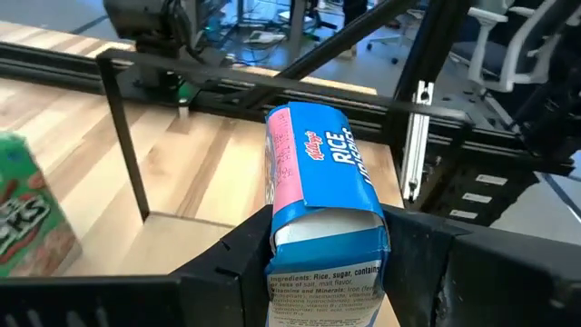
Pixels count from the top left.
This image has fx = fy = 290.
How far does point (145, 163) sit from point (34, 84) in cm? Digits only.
26.5
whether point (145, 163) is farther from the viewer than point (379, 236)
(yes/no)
Yes.
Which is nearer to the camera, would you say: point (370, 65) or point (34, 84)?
point (34, 84)
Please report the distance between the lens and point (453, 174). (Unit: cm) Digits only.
51.2
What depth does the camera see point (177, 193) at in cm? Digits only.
32.9
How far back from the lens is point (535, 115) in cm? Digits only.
49.1
